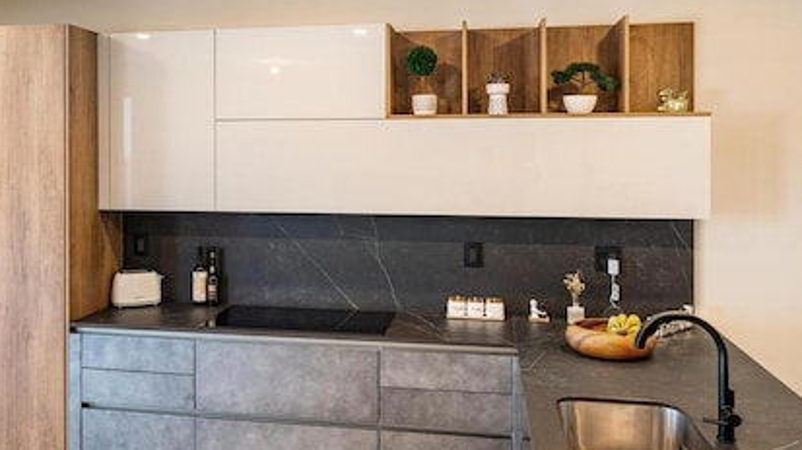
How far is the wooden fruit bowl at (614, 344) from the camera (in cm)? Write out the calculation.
Edge pixels: (564, 329), (655, 348)
Physical size: about 32.8 cm
Apparent size = sqrt((655 - 564)^2 + (348 - 329)^2) = 93 px
Focal length: about 800 px
Depth = focal length * physical size / apparent size = 800 * 32.8 / 93 = 282.2 cm
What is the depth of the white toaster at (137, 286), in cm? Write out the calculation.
Edge pixels: (110, 288), (162, 288)
Physical size: about 25.6 cm
Apparent size = 162 - 110 = 52 px
Depth = focal length * physical size / apparent size = 800 * 25.6 / 52 = 393.8 cm
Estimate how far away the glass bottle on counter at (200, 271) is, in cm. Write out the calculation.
Edge pixels: (199, 245), (199, 305)
Physical size: about 29.7 cm
Apparent size = 305 - 245 = 60 px
Depth = focal length * physical size / apparent size = 800 * 29.7 / 60 = 396.0 cm
